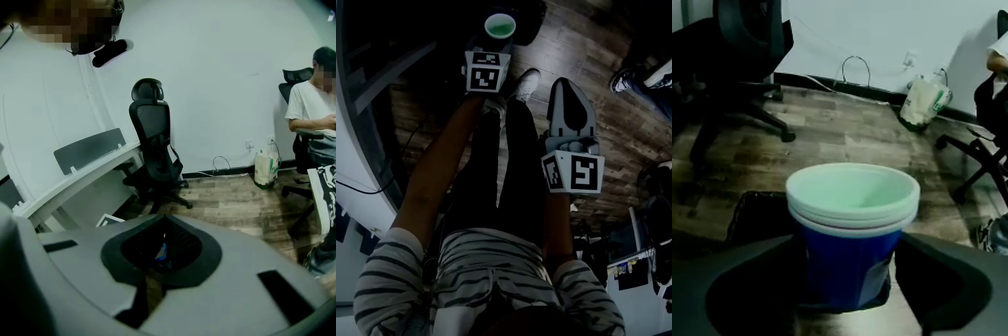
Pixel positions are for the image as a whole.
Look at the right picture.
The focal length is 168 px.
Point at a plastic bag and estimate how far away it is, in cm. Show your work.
Location: (926, 103)
Endpoints: (901, 122), (940, 82)
Size in the image = √((940 − 901)² + (122 − 82)²) = 56 px
True size ≈ 33.8 cm
Distance from the camera = focal length × true size ÷ size in the image = 168 × 33.8 ÷ 56 = 101.4 cm
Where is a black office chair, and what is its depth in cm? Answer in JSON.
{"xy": [746, 36], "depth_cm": 35.0}
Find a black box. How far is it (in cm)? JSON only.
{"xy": [754, 215], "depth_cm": 27.2}
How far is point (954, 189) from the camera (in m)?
0.813
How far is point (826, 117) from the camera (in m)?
0.950
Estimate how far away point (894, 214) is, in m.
0.066
